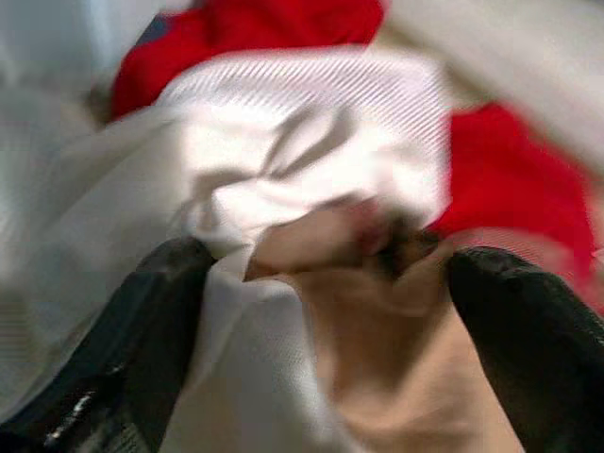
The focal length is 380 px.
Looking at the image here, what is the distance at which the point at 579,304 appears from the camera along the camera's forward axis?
0.222 feet

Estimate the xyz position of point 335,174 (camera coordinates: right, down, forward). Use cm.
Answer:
(1.1, -1.5, 12.0)

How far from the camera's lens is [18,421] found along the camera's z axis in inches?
2.03

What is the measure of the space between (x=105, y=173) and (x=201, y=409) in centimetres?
6.6

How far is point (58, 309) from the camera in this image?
3.58 inches

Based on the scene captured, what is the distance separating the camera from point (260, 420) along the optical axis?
2.86 inches

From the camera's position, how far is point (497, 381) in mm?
83

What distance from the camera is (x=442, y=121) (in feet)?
0.507

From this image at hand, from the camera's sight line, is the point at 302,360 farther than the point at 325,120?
No

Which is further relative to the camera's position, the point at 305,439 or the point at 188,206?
the point at 188,206

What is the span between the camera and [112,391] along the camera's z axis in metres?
0.057

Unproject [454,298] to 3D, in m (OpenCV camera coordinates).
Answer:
(0.039, 0.020, 0.098)

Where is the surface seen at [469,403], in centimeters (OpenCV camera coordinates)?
(4.1, 4.4, 9.3)

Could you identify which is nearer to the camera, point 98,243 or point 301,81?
point 98,243

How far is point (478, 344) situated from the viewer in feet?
0.295

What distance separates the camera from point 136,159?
10.1 cm

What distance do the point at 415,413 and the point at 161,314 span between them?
65mm

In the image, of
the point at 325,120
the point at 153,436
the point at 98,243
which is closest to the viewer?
the point at 153,436

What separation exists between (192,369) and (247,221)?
0.039m

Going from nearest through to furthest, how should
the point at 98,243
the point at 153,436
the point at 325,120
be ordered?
the point at 153,436 → the point at 98,243 → the point at 325,120

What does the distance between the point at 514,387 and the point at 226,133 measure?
3.79 inches

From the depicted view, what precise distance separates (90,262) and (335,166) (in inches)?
2.88
